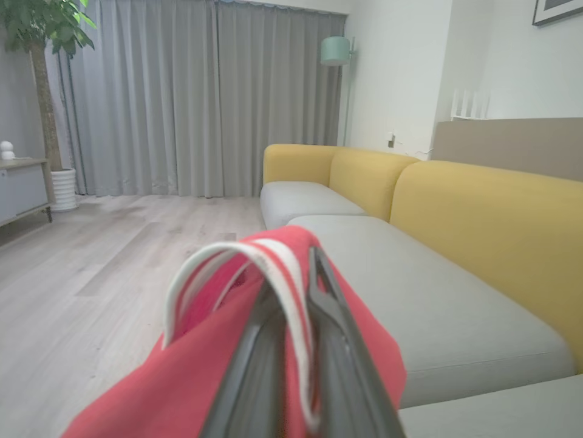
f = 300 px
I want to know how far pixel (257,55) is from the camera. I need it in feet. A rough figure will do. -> 11 feet.
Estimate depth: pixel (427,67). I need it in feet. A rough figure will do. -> 6 feet.
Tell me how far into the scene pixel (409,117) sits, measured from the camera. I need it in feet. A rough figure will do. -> 7 feet.
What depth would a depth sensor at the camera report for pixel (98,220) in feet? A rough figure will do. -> 8 feet.
